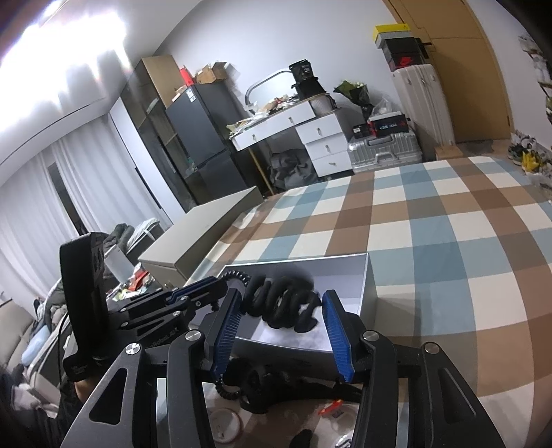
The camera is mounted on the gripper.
The 3D distance between the spot at (174, 90) and the spot at (212, 98) comes to 61cm.
The 3D distance between the spot at (280, 84) and the spot at (277, 413) comes to 217cm.
The 3D distance between the spot at (247, 273) and the spot at (459, 210) comes to 33cm.
Comparing the spot at (247, 273) and the spot at (174, 90), the smaller distance from the camera belongs to the spot at (247, 273).
Between the spot at (280, 84) and the spot at (379, 328), the one lying at greater depth is the spot at (280, 84).
The spot at (212, 98) sits 169cm from the camera.
As far as I can tell, the spot at (459, 210) is 24cm from the camera.
